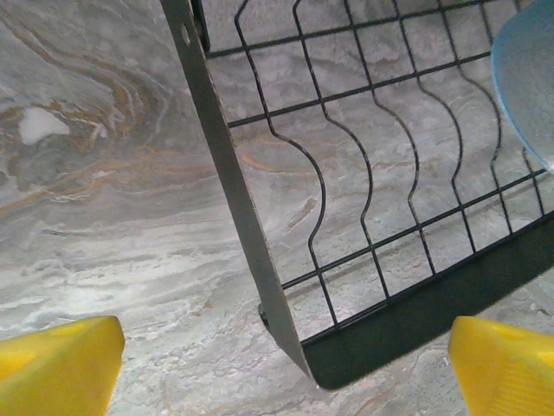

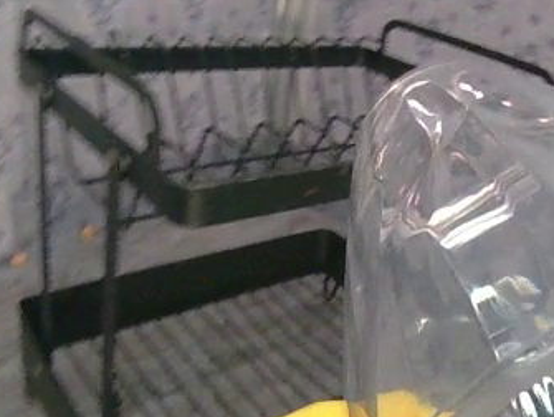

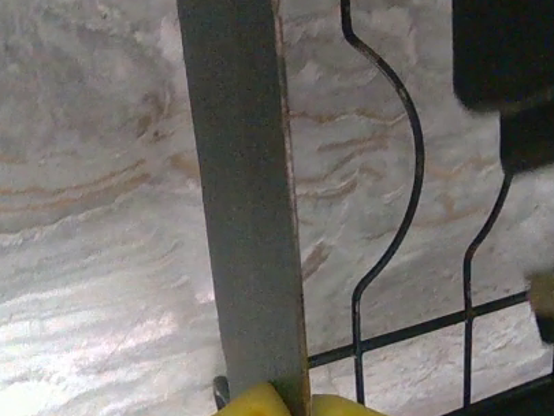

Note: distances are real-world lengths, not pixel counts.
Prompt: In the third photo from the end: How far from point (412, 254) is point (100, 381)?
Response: 20.4 cm.

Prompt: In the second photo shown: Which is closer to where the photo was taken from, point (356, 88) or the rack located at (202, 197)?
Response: The rack located at (202, 197).

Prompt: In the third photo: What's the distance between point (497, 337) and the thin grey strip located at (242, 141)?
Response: 14.6 cm.

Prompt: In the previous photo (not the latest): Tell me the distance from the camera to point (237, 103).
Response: 83.1 cm.

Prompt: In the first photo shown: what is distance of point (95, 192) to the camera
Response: 17.7 cm.

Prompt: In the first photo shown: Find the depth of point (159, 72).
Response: 19.1 cm.

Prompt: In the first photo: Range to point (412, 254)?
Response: 23.5 cm.

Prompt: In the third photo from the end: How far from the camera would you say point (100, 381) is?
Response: 8.4 cm.

